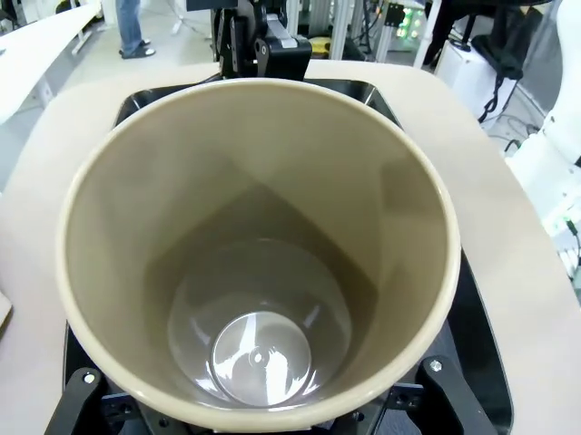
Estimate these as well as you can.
The depth of the surface at (107, 122) is 337 millimetres.
Looking through the camera, the surface at (326, 15) is about 1886 millimetres away.
The scene depth at the surface at (539, 350) is 209 millimetres.
The camera is separated from the surface at (99, 120) by 340 millimetres.
